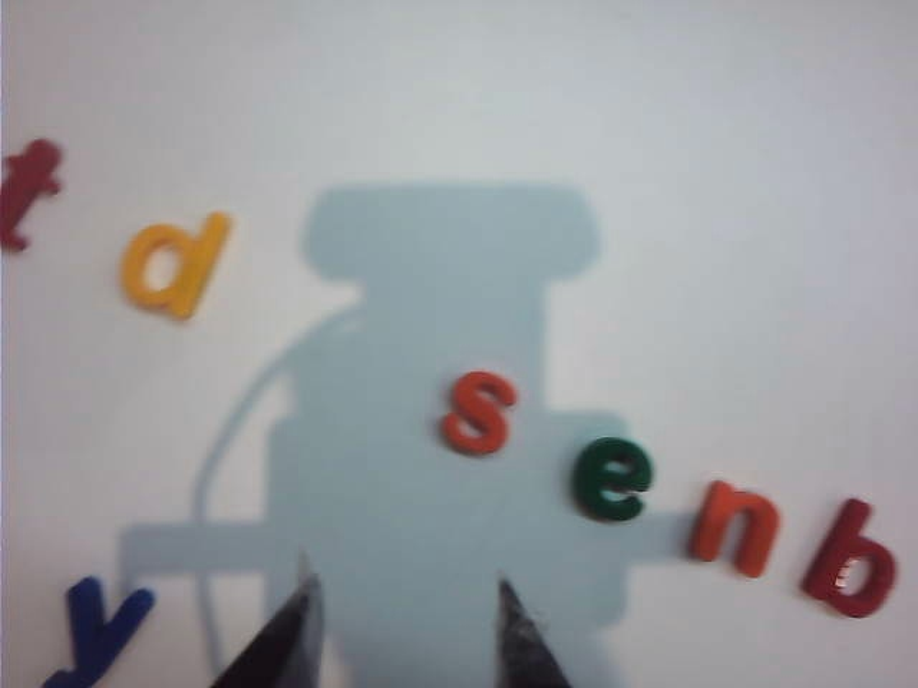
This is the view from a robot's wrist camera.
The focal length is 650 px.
How far off is the yellow letter located at (198, 251) from the hand's fingertips? Round it. About 13 cm
3 cm forward along the gripper axis — would that still leave it short of the red letter located at (842, 545)? Yes
Looking at this frame, should the TCP go left to align with the red letter located at (842, 545)? No
